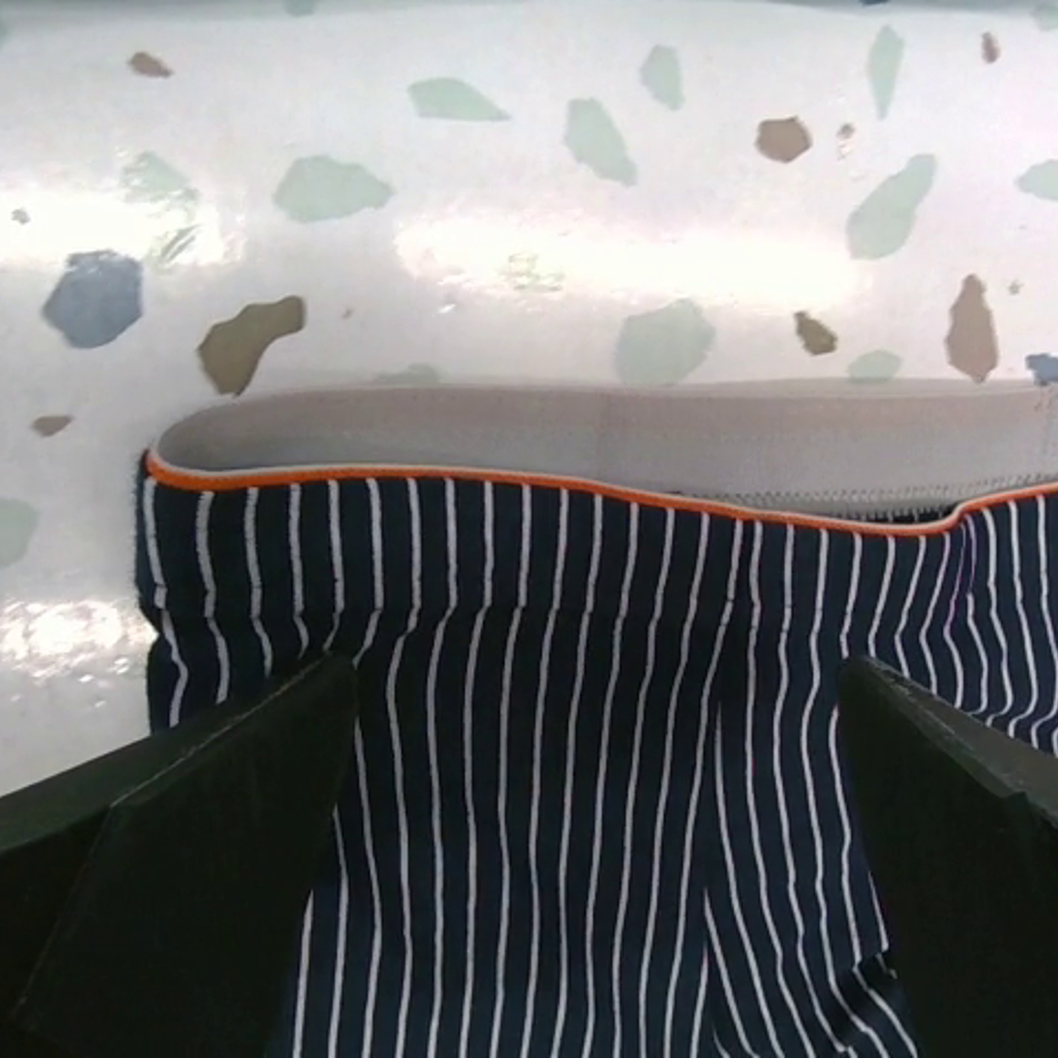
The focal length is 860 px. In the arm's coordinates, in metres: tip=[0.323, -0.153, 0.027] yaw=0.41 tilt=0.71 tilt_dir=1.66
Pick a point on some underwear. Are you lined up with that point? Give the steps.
Underwear: pixel (596, 600)
Where the gripper would land if it went straight down: (580, 656)
Error right in the picture ≈ 0.003 m
Error up in the picture ≈ 0.011 m
Picture right, in the arm's axes = (cos(yaw), sin(yaw)) = (cos(0.41), sin(0.41)) = (0.917, 0.399)
Picture up, in the arm's axes = (-sin(yaw), cos(yaw)) = (-0.399, 0.917)
Move = error right × picture right + error up × picture up = 0.003 × (0.917, 0.399) + 0.011 × (-0.399, 0.917) = (-0.002, 0.011) m
Goal = tip + move = (0.323, -0.153) + (-0.002, 0.011) = (0.321, -0.142) m
Distance to move = √((-0.002)² + 0.011²) = 0.011 m
Lined up (within 0.02 m)? 0.011 < 0.02, so yes
